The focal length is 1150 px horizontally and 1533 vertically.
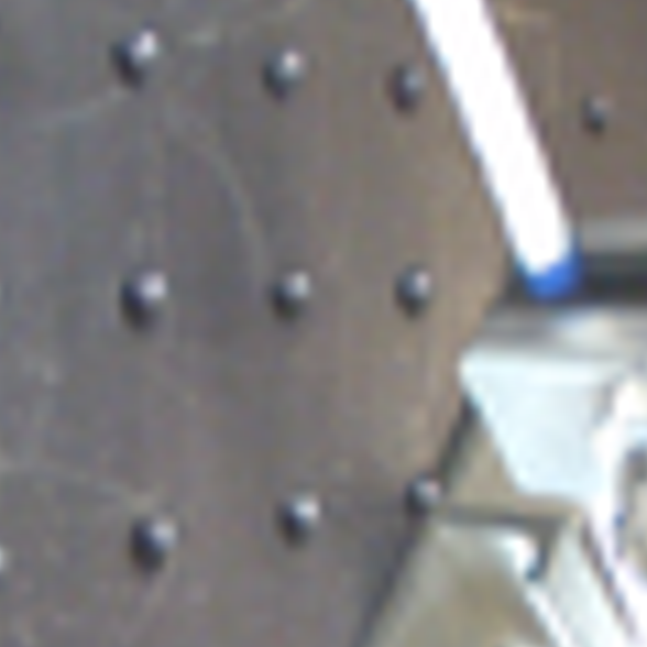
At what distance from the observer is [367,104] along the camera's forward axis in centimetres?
18.0

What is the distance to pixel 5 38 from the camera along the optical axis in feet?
0.464

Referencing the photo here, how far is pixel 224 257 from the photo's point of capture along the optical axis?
16.2cm

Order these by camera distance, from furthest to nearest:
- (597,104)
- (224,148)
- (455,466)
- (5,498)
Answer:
1. (597,104)
2. (455,466)
3. (224,148)
4. (5,498)

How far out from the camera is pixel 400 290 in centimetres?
18.7

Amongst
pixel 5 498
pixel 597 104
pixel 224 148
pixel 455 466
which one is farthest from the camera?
pixel 597 104

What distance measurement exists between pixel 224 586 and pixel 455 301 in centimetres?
5.6

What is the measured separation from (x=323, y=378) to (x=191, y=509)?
1.06 inches

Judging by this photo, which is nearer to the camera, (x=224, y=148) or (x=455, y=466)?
(x=224, y=148)

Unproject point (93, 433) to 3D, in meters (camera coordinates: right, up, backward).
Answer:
(-0.030, -0.011, -0.148)

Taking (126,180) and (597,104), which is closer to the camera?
(126,180)

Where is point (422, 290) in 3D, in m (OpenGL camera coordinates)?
(0.016, 0.004, -0.187)

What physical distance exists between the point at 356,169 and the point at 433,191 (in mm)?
17

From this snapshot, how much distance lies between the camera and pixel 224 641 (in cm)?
16.0

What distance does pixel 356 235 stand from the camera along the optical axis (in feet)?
0.582

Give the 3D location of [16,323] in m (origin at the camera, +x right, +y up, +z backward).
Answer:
(-0.039, 0.000, -0.142)

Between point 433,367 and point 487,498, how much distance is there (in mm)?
19

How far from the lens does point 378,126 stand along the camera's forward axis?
181 mm

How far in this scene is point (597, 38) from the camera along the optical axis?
0.715 feet

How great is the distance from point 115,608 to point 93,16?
0.059 metres

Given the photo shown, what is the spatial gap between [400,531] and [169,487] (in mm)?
43

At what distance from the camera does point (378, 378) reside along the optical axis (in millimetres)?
179
